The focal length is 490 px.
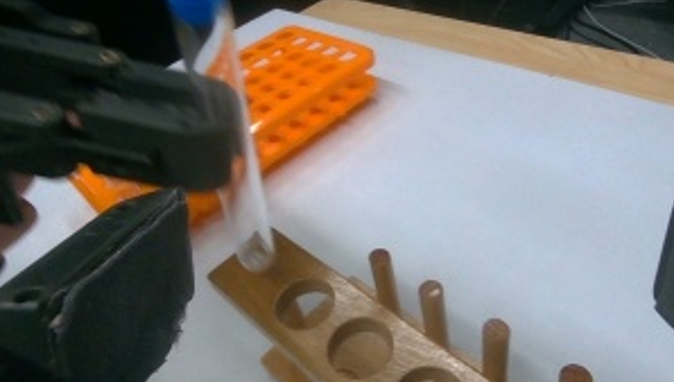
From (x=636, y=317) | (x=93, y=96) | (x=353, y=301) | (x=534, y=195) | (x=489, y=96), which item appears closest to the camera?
(x=93, y=96)

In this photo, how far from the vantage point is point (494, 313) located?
0.259 m

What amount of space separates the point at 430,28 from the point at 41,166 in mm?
503

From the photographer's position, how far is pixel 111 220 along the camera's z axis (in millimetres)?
77

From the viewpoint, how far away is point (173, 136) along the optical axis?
13.3cm

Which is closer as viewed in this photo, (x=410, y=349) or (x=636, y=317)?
(x=410, y=349)

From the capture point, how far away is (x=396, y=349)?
16.3 centimetres

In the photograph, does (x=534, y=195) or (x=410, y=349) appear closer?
(x=410, y=349)

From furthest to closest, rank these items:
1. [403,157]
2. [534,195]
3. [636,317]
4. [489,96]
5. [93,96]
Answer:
[489,96], [403,157], [534,195], [636,317], [93,96]

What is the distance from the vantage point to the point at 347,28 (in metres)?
0.575

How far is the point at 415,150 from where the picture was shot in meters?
0.376

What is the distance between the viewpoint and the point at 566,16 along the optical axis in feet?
5.580

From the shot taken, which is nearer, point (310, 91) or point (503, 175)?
point (503, 175)

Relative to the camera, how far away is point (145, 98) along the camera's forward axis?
0.151 m

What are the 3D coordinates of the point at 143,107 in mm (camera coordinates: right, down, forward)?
(-52, -23, 138)

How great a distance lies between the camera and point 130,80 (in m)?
0.150

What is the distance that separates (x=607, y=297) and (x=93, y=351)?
255mm

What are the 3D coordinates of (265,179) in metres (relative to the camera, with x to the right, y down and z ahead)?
(-0.055, -0.009, 0.390)

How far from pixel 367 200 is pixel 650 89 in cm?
26.7

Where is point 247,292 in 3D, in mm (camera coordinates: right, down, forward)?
(-35, 40, 197)

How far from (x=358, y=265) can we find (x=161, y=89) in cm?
18.6

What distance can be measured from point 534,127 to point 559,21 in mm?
1559

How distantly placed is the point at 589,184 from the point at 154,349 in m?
0.302
